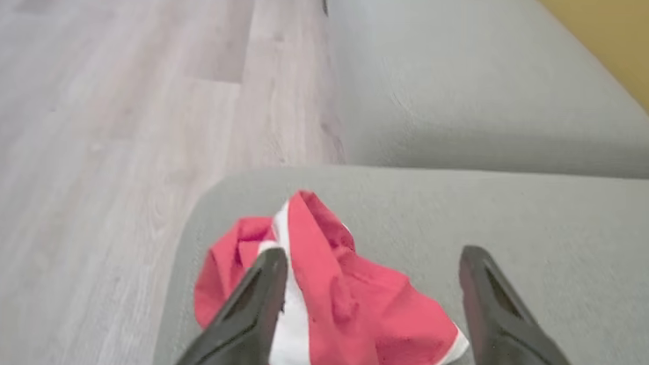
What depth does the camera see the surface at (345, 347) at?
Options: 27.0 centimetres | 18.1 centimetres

27.0 centimetres

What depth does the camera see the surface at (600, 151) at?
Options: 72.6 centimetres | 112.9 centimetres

72.6 centimetres

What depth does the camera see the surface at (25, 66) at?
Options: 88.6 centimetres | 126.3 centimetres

126.3 centimetres

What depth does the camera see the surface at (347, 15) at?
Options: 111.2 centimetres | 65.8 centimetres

111.2 centimetres

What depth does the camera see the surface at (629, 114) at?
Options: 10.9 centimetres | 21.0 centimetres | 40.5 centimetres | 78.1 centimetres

78.1 centimetres

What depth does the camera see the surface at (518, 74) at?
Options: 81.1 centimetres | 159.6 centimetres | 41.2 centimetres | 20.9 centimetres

81.1 centimetres

